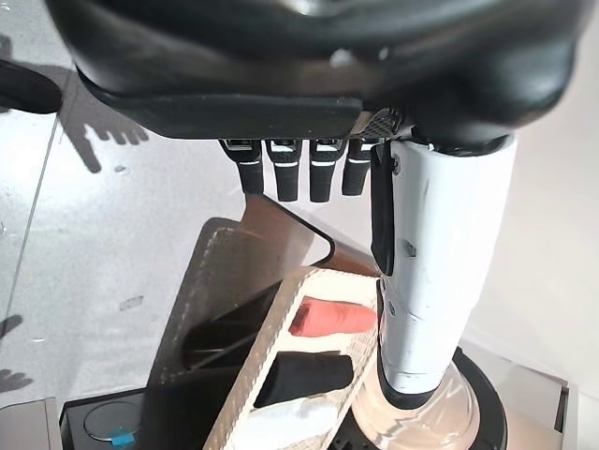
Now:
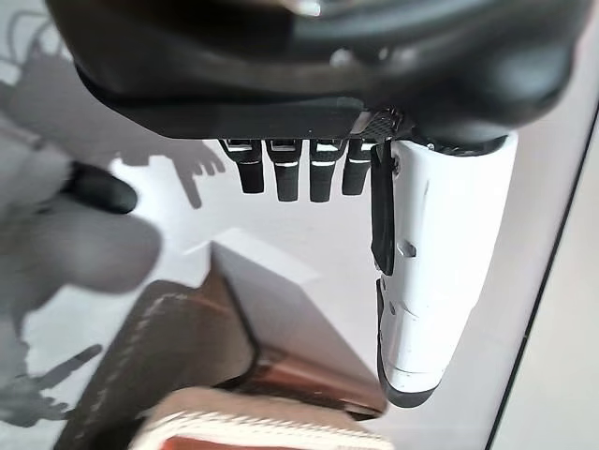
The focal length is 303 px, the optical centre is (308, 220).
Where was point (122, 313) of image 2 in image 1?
[192, 245]
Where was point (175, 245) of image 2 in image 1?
[220, 188]
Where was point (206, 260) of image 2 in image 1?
[243, 199]
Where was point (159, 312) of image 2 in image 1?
[217, 242]
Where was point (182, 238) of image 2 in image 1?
[226, 181]
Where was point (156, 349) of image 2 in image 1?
[218, 270]
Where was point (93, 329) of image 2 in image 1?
[173, 260]
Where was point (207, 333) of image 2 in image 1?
[252, 254]
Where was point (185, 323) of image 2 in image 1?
[236, 249]
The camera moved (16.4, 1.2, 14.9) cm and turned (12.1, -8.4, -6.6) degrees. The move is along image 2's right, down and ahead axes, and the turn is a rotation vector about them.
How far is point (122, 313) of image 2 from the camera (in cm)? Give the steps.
In image 1: (192, 245)
Lens distortion: small
With the camera's turn undone = (192, 245) rotated by (-12.1, 8.4, 6.6) degrees = (232, 298)
Disparity in x = 232 - 122 = 110 px
Pixels from centre = 232 - 308 = -76 px
Depth = (focal length · move right - pixels from centre · move ahead) / disparity = (303 · 16.4 - (-76) · 14.9) / 110 = (4969.2 - (-1132.4)) / 110 = 6101.6 / 110 = 55.5 cm
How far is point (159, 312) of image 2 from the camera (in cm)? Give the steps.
In image 1: (217, 242)
Lens distortion: small
With the camera's turn undone = (217, 242) rotated by (-12.1, 8.4, 6.6) degrees = (256, 298)
Disparity in x = 256 - 159 = 97 px
Pixels from centre = 256 - 308 = -52 px
Depth = (focal length · move right - pixels from centre · move ahead) / disparity = (303 · 16.4 - (-52) · 14.9) / 97 = (4969.2 - (-774.8)) / 97 = 5744 / 97 = 59.2 cm
